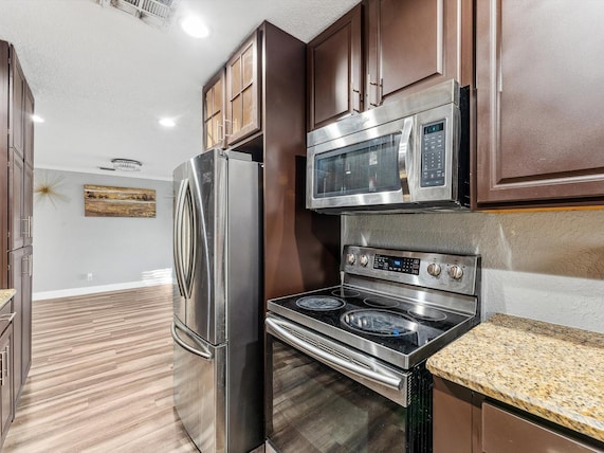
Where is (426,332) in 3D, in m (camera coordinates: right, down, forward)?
(0.46, 0.39, 1.02)

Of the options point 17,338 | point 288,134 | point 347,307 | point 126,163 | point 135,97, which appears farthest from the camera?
point 126,163

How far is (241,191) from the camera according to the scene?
1.53 metres

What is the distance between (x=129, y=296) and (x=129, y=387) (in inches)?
128

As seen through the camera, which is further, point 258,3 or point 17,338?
point 17,338

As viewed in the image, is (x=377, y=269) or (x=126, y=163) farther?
(x=126, y=163)

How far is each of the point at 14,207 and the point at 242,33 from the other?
1817 mm

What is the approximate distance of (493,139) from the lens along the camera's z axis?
933 millimetres

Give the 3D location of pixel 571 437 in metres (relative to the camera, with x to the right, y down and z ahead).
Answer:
(0.57, 0.44, 0.58)

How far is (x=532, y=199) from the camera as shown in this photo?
0.86 m

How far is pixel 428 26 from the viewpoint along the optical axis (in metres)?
1.09

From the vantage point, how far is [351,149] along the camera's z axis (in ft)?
4.35

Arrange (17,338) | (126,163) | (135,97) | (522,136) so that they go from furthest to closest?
(126,163), (135,97), (17,338), (522,136)

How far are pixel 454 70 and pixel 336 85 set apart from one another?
2.04ft

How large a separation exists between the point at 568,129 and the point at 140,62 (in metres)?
2.32

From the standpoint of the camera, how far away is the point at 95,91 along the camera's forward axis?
2.33 metres

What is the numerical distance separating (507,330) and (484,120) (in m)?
0.77

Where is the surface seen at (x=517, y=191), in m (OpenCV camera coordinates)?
(0.69, -0.11, 0.89)

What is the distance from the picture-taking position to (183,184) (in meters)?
1.72

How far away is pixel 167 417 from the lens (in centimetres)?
198

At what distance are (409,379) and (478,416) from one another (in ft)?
0.59

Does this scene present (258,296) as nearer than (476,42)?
No

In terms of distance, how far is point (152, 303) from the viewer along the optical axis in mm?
4733
